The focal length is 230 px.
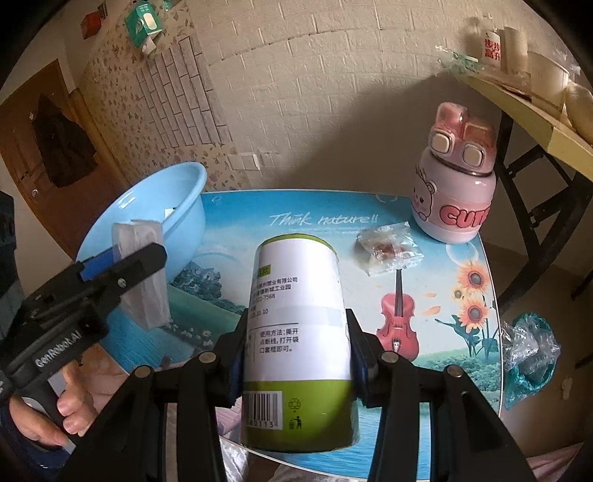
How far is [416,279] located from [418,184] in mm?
110

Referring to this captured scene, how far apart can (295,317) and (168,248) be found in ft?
0.712

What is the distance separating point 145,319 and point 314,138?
833 mm

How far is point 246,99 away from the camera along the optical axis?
73.8cm

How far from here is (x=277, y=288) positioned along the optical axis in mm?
90

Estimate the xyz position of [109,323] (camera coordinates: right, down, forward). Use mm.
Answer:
(-295, 109, 253)

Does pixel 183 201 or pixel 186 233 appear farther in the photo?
pixel 186 233

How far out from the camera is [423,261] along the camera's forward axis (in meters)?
0.234

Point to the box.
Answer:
[145,282]

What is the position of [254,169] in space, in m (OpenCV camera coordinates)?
(-0.210, -0.413, 1.040)

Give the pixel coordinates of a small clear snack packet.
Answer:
(389, 252)

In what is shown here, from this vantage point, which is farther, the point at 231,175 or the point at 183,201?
the point at 231,175

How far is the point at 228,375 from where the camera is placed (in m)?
0.070

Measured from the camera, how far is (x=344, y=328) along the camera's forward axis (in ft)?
0.290

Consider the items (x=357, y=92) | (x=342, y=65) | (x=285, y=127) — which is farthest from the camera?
(x=285, y=127)

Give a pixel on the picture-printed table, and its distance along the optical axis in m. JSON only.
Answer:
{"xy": [463, 334], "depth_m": 0.168}

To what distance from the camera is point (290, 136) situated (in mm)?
813

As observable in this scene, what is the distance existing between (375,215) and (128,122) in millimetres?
1775

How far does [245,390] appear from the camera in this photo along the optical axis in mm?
74

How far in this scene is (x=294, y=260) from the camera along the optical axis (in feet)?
0.320

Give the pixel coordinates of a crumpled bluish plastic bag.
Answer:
(530,352)
